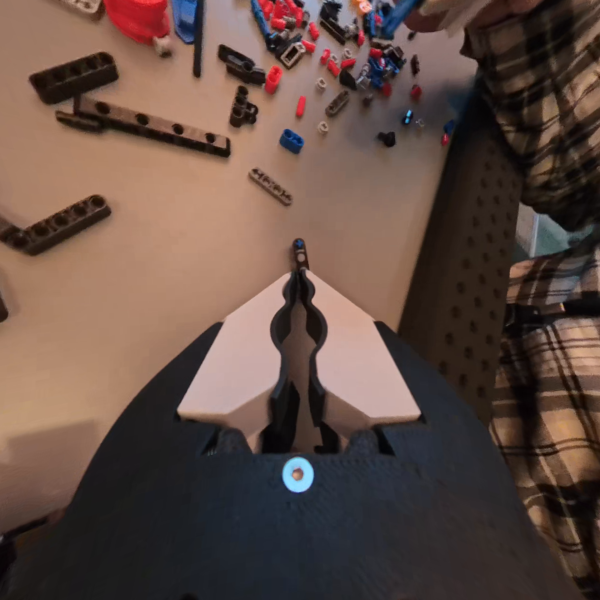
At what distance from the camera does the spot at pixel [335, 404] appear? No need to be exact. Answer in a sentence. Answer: The spot at pixel [335, 404] sits 3 inches from the camera.
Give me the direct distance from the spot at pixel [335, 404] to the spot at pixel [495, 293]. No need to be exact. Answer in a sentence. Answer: The actual distance between the spot at pixel [335, 404] and the spot at pixel [495, 293] is close to 9 inches.
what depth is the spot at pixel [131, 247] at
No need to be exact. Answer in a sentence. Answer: From where the picture was taken, the spot at pixel [131, 247] is about 5 inches away.
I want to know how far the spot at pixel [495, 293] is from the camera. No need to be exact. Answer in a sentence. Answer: The z-distance from the camera to the spot at pixel [495, 293] is 8 inches.
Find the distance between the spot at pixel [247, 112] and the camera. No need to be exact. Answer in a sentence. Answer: Along the camera's viewing axis, the spot at pixel [247, 112] is 6 inches out.
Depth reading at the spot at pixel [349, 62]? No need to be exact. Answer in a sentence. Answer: In this image, the depth of the spot at pixel [349, 62] is roughly 8 inches.
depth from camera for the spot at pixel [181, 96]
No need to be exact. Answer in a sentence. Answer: The camera is separated from the spot at pixel [181, 96] by 6 inches.
